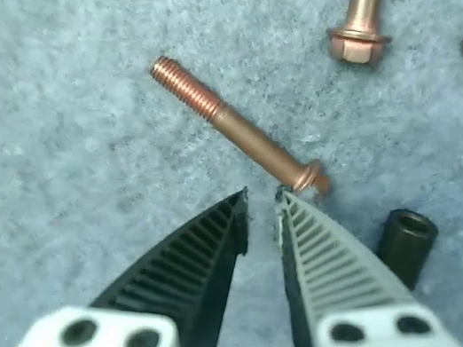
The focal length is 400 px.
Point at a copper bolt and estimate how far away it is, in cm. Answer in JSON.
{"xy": [236, 127], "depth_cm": 14.1}
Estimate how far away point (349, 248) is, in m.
0.096
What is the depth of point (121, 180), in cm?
16.2
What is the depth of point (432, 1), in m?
0.131
